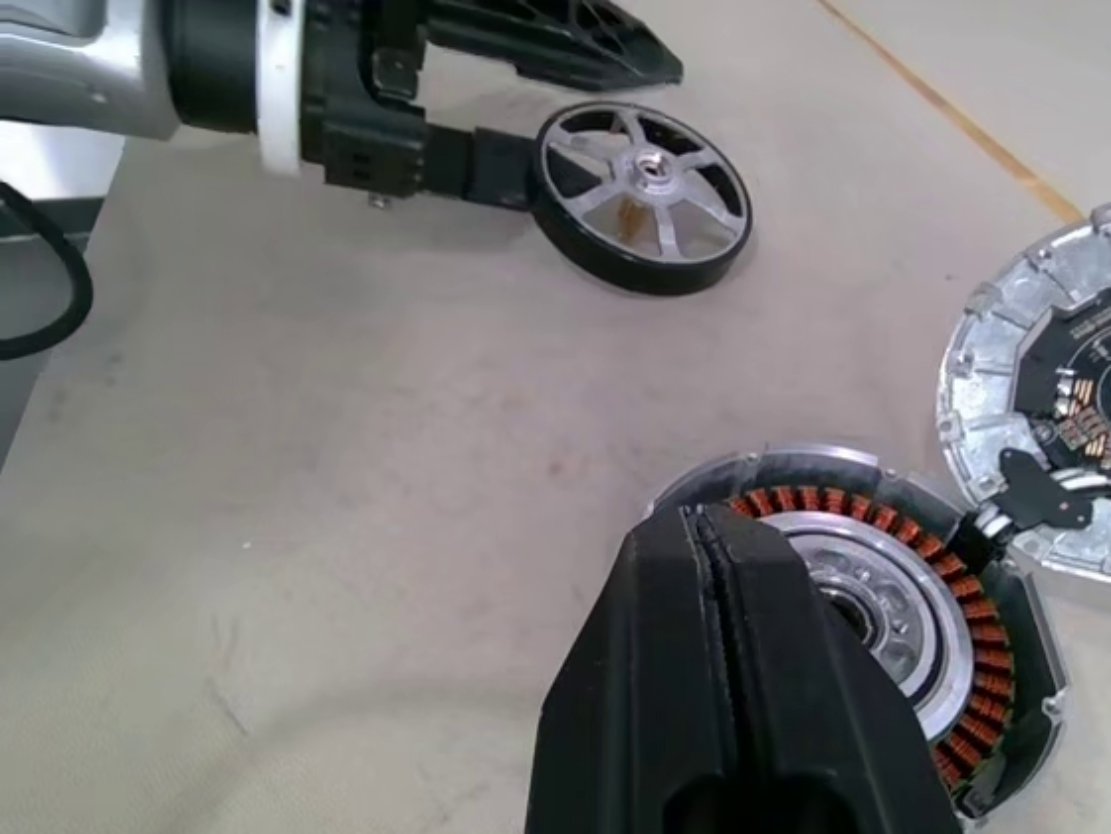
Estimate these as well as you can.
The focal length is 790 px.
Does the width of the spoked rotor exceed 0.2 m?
no

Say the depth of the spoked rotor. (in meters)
0.280

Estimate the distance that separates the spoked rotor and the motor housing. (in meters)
0.180

